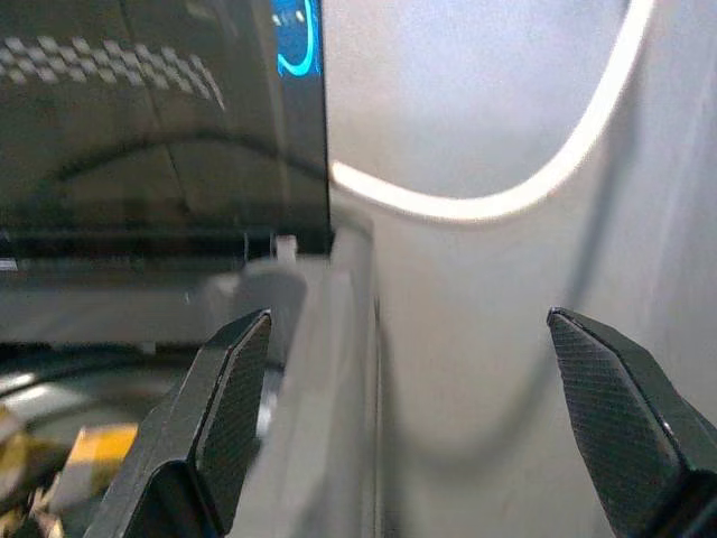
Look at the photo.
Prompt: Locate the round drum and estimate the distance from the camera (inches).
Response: No round drum in view, so I can't say.

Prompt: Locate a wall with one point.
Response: (471, 90)

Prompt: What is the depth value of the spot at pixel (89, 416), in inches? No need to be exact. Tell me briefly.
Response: Roughly 19 inches from the viewpoint.

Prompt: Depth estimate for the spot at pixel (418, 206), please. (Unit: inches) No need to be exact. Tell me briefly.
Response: Roughly 13 inches.

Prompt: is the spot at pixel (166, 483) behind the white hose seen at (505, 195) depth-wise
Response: No

